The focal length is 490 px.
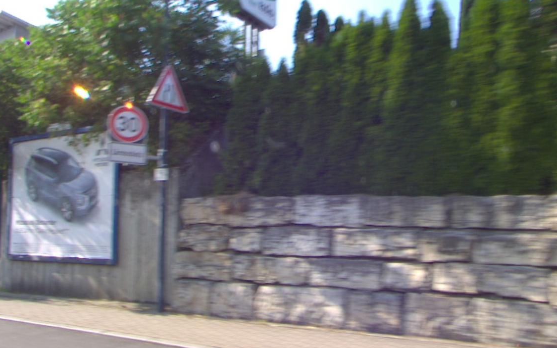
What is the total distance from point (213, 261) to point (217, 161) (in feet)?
7.73

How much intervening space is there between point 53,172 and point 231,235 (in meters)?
5.16

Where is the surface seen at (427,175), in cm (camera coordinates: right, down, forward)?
(220, 2, 704)

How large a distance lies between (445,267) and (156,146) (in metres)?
6.10

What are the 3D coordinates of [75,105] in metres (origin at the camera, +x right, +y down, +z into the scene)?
(-4.58, -1.46, 11.79)

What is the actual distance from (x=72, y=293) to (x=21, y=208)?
2.56 metres

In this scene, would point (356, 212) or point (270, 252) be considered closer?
point (356, 212)

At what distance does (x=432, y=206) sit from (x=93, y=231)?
7.07m

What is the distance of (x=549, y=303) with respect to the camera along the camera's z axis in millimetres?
5513

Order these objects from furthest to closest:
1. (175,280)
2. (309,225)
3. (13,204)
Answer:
(13,204) > (175,280) > (309,225)

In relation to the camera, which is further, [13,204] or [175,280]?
[13,204]

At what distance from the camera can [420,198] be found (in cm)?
708

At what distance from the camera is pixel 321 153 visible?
808 centimetres

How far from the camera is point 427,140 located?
23.9 ft

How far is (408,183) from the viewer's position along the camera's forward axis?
23.6ft

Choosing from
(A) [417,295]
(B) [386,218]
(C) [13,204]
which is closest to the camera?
(A) [417,295]

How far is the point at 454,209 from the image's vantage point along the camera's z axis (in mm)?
6596

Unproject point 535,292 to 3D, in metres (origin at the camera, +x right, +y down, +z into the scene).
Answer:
(3.17, 1.39, 5.64)

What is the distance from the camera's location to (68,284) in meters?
10.8

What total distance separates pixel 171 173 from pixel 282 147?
224 centimetres

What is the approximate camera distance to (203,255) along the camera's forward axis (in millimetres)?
8722

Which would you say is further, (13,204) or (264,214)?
(13,204)

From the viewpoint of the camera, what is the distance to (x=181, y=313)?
8.37 meters
